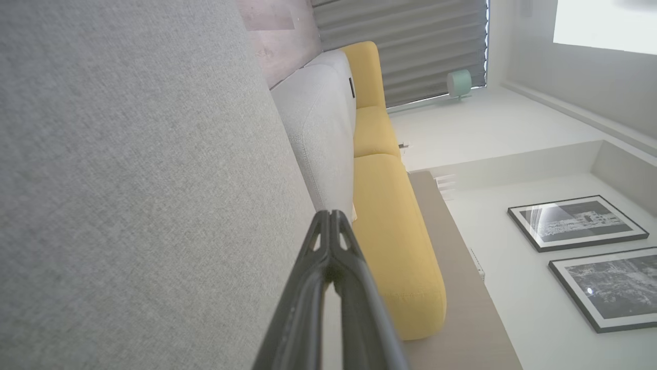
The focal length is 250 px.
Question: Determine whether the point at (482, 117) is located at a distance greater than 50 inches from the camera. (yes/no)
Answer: Yes

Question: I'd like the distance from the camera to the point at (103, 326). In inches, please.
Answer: About 4.4 inches

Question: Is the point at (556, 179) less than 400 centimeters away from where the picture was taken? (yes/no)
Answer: Yes

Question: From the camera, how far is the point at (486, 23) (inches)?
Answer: About 119.3 inches

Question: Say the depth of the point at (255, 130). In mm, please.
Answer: About 283 millimeters

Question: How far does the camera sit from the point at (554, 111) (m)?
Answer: About 2.358 meters

